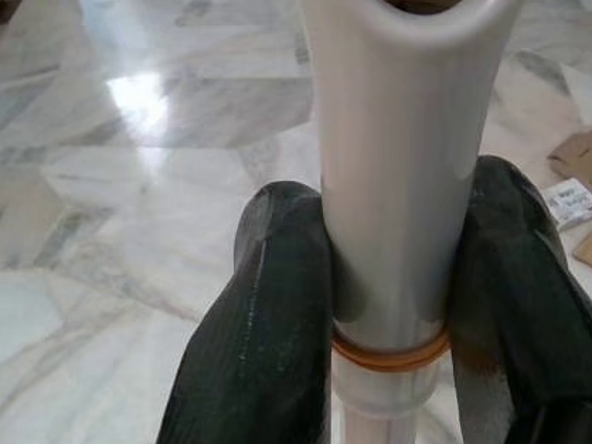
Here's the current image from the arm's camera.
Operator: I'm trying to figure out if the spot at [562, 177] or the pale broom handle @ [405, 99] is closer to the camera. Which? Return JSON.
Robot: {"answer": "pale broom handle @ [405, 99]"}
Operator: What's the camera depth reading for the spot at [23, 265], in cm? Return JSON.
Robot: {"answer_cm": 119.9}
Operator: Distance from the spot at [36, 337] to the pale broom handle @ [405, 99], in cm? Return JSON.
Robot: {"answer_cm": 112.6}
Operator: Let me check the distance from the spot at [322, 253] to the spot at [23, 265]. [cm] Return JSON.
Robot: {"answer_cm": 124.5}
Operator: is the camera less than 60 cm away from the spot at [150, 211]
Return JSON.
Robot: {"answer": false}
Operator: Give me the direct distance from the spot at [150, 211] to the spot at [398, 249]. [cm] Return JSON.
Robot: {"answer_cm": 120.6}
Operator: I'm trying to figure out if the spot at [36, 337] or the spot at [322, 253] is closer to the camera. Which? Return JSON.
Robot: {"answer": "spot at [322, 253]"}
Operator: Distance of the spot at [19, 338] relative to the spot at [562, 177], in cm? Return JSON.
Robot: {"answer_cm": 104.4}
